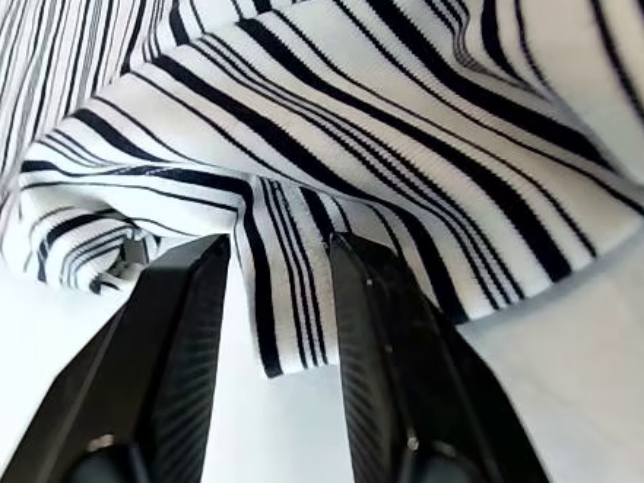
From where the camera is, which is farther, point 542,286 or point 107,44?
point 107,44

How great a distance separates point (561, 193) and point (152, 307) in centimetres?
7.6

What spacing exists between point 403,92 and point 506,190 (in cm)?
3.1

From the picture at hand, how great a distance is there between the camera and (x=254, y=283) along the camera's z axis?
108mm

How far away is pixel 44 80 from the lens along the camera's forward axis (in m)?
0.189

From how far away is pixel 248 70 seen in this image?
111 millimetres

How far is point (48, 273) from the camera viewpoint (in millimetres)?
125

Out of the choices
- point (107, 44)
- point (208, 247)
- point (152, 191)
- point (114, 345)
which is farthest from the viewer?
point (107, 44)

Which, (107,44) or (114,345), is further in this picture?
(107,44)

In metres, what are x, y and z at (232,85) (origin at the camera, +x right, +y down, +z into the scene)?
(-0.023, -0.040, 0.111)

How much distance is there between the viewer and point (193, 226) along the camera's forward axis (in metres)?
0.116

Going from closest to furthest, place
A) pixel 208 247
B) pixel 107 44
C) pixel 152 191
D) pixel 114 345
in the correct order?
pixel 114 345 → pixel 208 247 → pixel 152 191 → pixel 107 44

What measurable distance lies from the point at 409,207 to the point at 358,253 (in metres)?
0.023

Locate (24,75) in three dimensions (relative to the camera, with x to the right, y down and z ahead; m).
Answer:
(-0.138, -0.077, 0.194)

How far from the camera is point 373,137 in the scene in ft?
0.322

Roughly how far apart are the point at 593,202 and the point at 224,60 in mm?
91

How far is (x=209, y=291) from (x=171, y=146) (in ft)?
0.170

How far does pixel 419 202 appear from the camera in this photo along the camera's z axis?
0.094 m

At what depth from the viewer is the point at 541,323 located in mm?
87

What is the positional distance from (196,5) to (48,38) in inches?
4.27

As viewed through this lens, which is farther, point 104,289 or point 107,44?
point 107,44

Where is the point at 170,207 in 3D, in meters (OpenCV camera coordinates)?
(-0.041, -0.009, 0.116)

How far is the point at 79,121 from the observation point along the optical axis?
0.117 m
